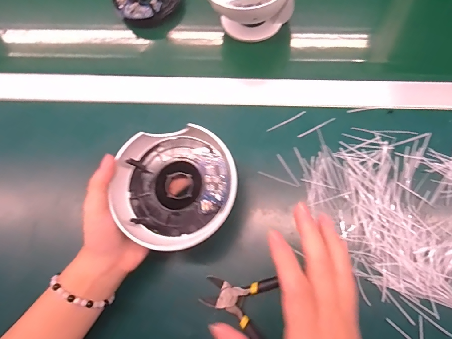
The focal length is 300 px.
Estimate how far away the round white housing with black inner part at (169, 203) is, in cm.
29.5
